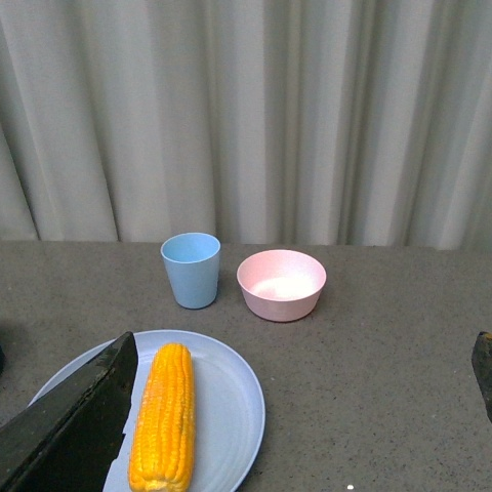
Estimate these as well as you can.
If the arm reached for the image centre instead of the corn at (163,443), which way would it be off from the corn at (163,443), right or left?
right

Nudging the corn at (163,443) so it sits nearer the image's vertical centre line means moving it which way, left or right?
right

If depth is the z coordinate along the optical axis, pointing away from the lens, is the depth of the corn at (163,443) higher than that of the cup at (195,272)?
no

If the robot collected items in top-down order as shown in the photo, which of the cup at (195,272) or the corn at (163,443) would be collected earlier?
the cup

